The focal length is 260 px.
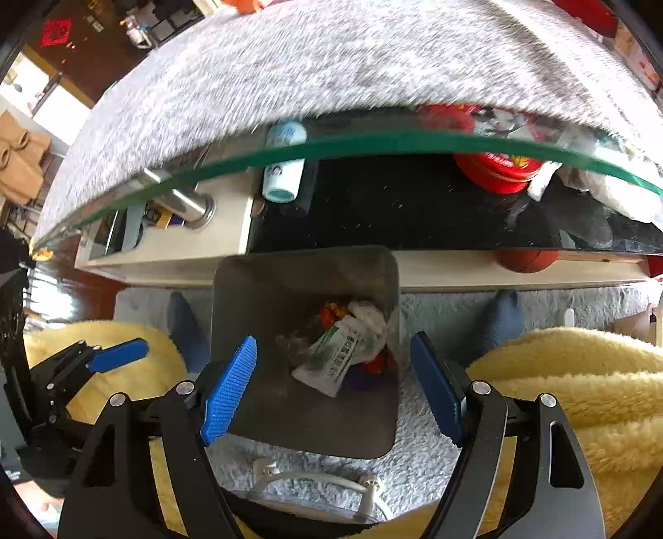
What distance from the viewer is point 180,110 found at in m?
0.110

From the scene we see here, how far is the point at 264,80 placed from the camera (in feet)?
0.309

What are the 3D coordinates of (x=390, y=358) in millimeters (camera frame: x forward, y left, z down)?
(198, -49, 70)

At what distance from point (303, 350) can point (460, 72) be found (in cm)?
22.6

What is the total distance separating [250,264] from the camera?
0.253 m

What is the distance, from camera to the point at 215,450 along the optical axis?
44.2 centimetres

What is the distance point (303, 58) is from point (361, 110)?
58 millimetres

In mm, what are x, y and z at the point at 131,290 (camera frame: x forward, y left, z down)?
(626, 633, 56)

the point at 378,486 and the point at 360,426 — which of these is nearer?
the point at 360,426

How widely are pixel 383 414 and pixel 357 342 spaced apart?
67 millimetres

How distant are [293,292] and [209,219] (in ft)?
0.516

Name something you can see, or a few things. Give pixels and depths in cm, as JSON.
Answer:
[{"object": "white printed tube wrapper", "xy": [335, 356], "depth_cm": 21.1}, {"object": "red tin", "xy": [497, 174], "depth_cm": 19.4}, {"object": "grey cloth", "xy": [331, 62], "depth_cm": 8.6}]

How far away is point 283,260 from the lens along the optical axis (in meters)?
0.243

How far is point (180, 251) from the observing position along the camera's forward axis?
0.969 ft

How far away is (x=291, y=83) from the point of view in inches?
3.44

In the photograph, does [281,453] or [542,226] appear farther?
[281,453]

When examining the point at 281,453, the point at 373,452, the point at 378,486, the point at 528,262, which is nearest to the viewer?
the point at 373,452

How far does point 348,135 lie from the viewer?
0.078m
